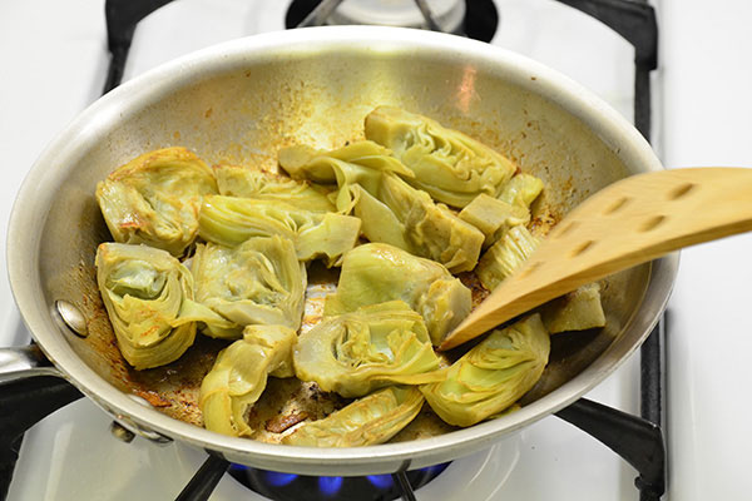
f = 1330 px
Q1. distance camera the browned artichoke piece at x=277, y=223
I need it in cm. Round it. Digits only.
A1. 49

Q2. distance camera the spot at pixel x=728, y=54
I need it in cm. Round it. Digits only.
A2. 56

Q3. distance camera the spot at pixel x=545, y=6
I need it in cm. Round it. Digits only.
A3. 60

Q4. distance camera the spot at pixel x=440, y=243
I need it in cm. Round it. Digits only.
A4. 49

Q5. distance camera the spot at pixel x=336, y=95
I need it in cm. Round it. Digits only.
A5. 54

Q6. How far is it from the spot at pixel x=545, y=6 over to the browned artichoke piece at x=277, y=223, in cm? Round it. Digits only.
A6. 18

